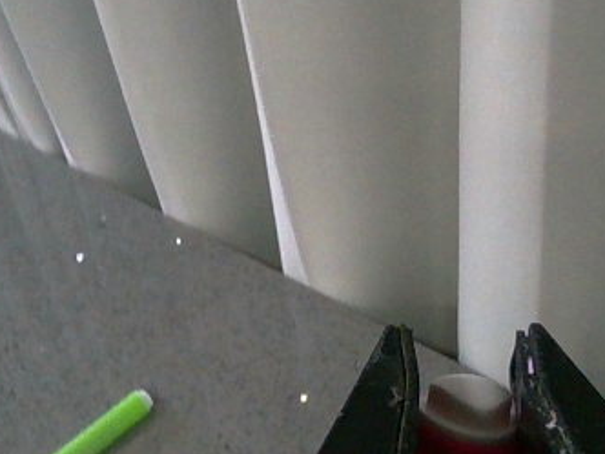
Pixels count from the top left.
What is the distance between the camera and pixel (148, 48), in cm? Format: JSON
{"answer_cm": 50.9}
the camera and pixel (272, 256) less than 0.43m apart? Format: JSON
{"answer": false}
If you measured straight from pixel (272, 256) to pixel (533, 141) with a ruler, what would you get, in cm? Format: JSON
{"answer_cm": 32.1}
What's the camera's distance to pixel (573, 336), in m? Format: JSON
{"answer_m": 0.400}
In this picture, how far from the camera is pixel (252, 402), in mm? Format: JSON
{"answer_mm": 449}
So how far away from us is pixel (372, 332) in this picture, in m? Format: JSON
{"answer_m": 0.484}
